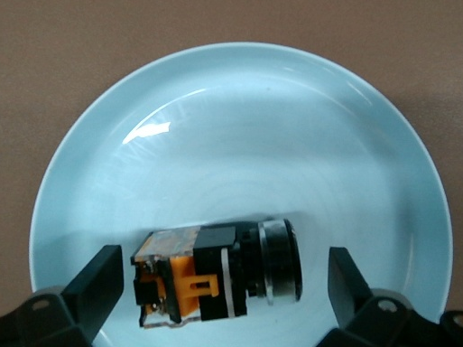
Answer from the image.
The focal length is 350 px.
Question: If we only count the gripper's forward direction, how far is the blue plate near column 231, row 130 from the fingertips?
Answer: 7 millimetres along the approach axis.

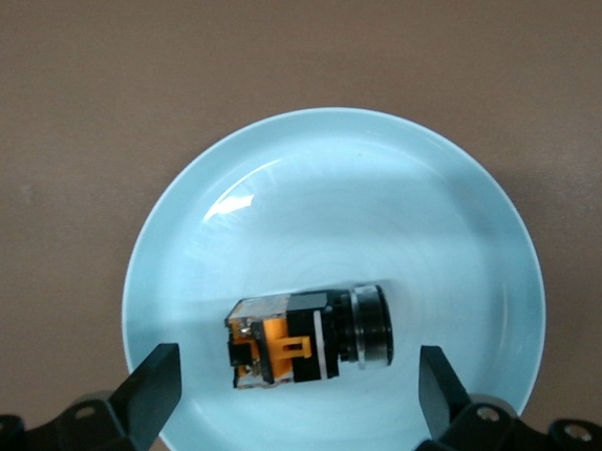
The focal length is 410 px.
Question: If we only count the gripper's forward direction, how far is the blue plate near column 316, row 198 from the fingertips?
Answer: 31 millimetres along the approach axis.

